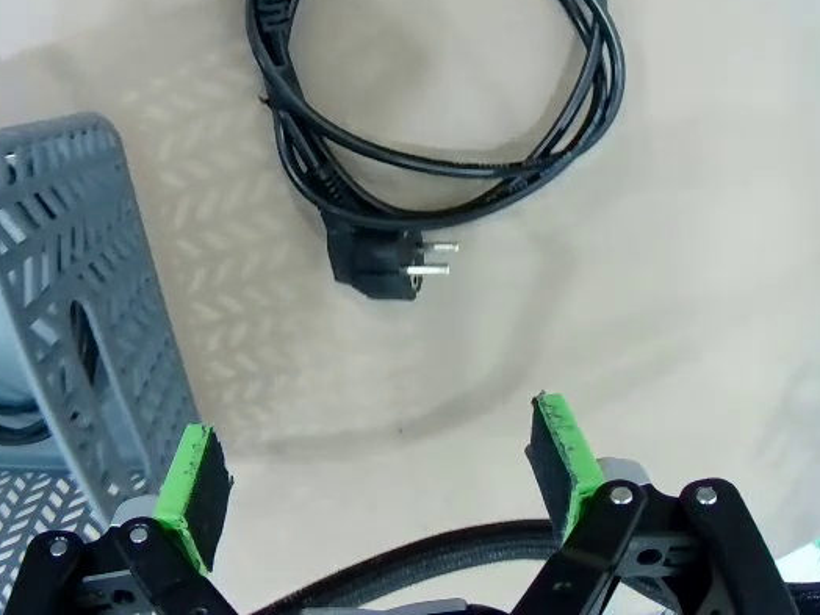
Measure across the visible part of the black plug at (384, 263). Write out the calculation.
Real size ≈ 5.2 cm
Endpoints: (329, 255), (448, 273)
Size in the image = √((448 − 329)² + (273 − 255)²) = 120 px
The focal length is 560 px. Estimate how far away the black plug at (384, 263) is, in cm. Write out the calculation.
Depth = focal length × real size ÷ size in the image = 560 × 5.2 ÷ 120 = 24.3 cm
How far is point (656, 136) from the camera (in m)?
0.248
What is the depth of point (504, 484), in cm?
32.3
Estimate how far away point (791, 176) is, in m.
0.260
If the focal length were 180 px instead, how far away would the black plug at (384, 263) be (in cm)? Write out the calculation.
Depth = focal length × real size ÷ size in the image = 180 × 5.2 ÷ 120 = 7.8 cm
